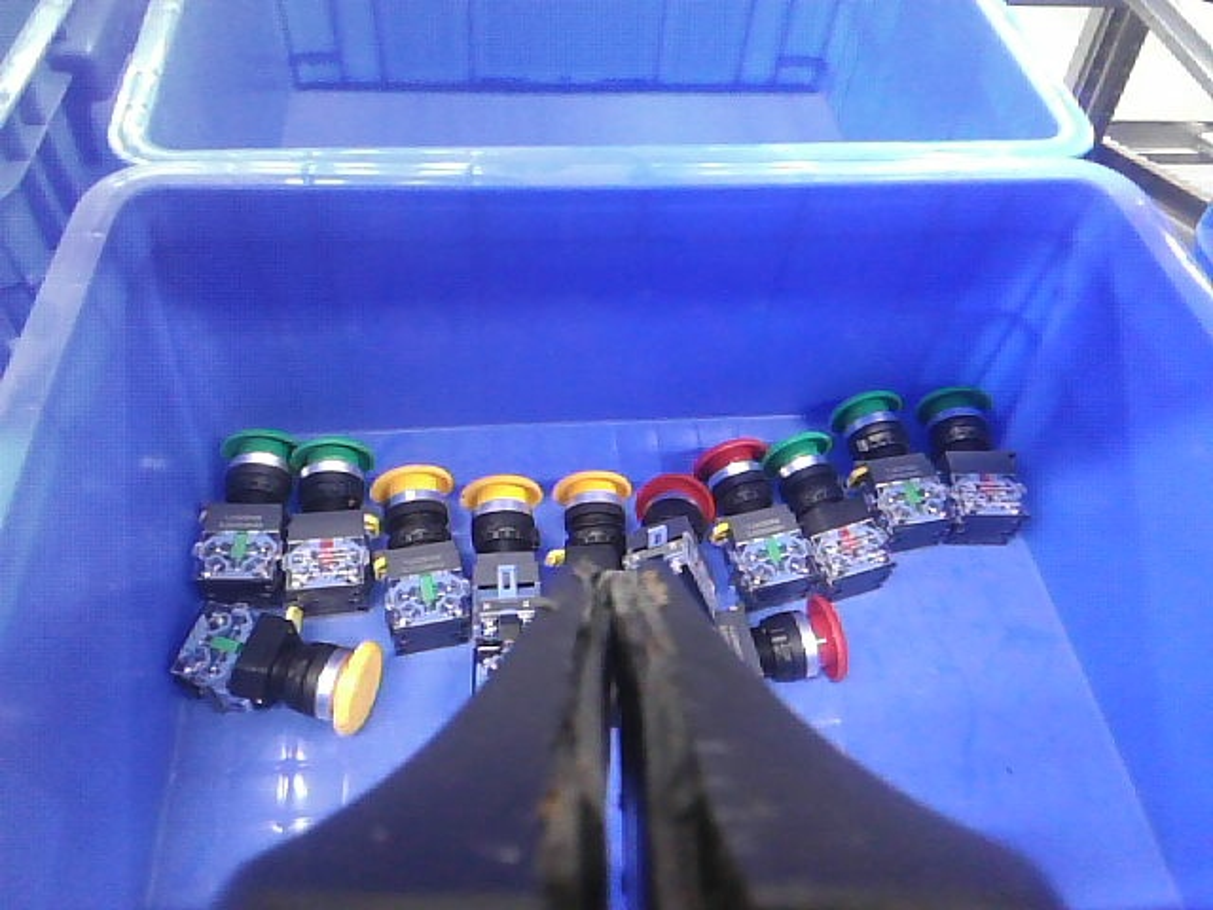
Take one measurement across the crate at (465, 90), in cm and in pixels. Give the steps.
Physical size ≈ 42.3 cm
Opposite edges: (126, 91), (1066, 91)
Size in the image = 1066 − 126 = 940 px
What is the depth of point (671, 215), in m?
0.390
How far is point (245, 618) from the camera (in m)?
0.383
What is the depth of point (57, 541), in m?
0.293
